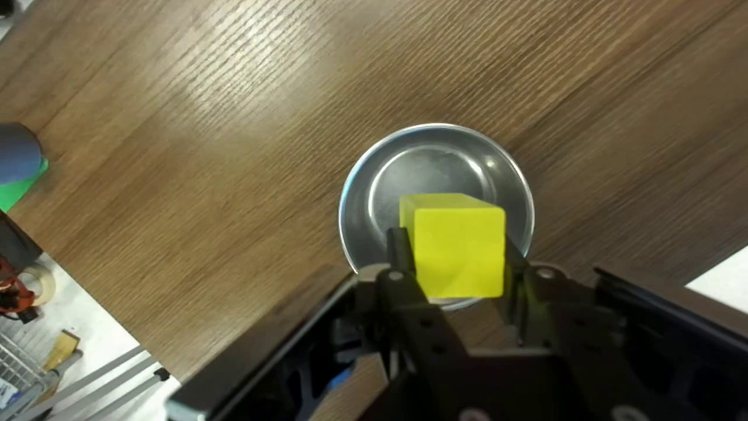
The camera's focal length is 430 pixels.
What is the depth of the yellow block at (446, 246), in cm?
15.1
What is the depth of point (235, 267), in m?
0.334
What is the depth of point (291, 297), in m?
0.114
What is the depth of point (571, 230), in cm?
31.5
